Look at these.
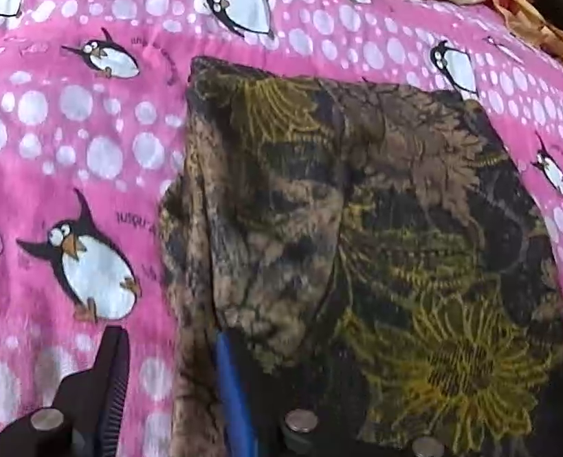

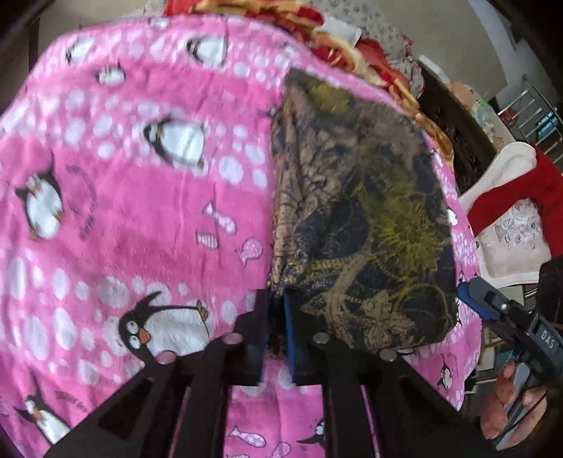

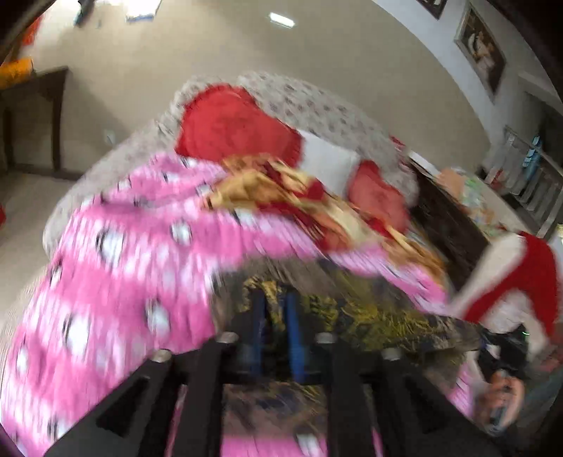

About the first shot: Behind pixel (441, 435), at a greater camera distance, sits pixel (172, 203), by four centimetres.
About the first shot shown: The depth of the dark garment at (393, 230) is nineteen centimetres.
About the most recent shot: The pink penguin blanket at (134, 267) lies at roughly twenty-five centimetres from the camera.
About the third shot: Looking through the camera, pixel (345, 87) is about eighty-eight centimetres away.
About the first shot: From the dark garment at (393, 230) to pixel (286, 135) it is seven centimetres.
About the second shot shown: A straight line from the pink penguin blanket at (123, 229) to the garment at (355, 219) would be fifteen centimetres long.
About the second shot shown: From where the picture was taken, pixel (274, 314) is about eleven centimetres away.
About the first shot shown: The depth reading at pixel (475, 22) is forty-one centimetres.
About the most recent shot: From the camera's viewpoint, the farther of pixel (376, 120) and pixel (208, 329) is pixel (376, 120).
